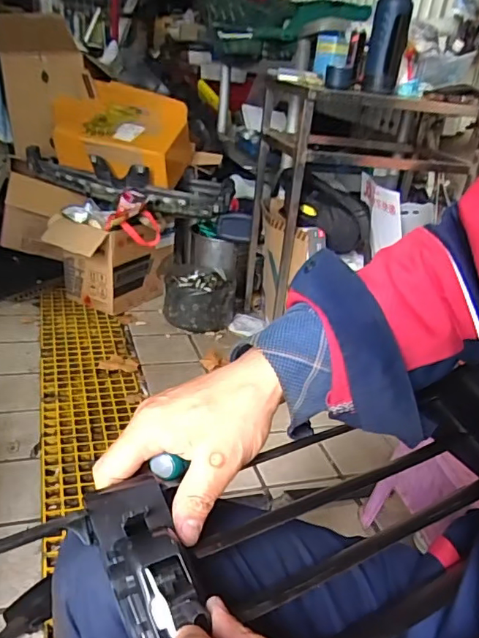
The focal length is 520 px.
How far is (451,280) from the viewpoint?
416mm

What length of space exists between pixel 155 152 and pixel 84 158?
0.994ft

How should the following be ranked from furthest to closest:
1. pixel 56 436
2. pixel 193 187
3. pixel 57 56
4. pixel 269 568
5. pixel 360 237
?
pixel 57 56 > pixel 193 187 > pixel 360 237 > pixel 56 436 > pixel 269 568

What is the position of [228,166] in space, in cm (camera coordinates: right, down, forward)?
(-4.9, -64.2, 247.0)

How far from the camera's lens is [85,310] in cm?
208.5

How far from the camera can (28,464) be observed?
1.225 meters

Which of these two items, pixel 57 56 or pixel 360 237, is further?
pixel 57 56

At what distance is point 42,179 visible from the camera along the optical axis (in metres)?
2.268

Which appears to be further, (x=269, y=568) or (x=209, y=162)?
(x=209, y=162)

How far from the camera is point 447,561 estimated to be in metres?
0.402

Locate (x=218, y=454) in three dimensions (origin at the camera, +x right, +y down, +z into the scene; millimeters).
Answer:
(-14, 91, 333)

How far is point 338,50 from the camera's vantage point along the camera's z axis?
1786mm

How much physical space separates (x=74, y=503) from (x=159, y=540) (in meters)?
0.927

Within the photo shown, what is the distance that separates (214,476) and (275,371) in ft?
0.283

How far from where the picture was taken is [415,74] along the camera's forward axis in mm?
1803

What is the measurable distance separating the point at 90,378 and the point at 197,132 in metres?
1.321

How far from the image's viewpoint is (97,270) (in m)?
2.076

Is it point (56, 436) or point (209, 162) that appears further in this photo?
point (209, 162)

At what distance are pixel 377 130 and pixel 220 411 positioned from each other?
2347 mm

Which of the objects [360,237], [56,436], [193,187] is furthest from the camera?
[193,187]

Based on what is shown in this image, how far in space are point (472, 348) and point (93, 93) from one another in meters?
2.224

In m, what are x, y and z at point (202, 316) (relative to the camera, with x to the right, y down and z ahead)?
(-0.138, 0.005, 1.950)

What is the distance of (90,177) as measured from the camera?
223.5 centimetres
